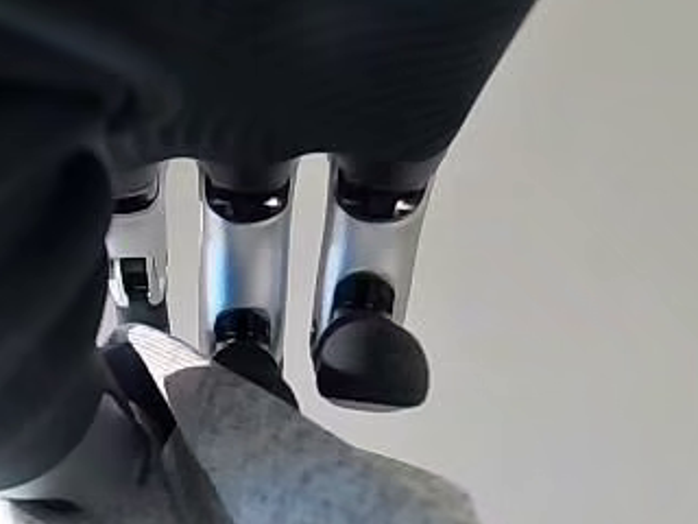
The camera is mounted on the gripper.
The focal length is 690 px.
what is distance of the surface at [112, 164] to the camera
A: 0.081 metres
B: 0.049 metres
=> A
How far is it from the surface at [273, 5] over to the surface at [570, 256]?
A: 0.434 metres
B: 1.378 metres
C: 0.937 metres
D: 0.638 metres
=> A
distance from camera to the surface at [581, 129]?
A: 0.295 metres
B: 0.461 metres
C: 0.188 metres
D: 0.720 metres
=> B
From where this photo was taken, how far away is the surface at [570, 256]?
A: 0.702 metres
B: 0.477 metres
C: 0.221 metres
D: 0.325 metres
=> B
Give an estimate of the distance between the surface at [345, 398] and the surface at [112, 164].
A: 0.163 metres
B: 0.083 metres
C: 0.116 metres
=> B
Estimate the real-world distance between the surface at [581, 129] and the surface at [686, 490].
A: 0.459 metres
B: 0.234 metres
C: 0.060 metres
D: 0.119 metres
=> B
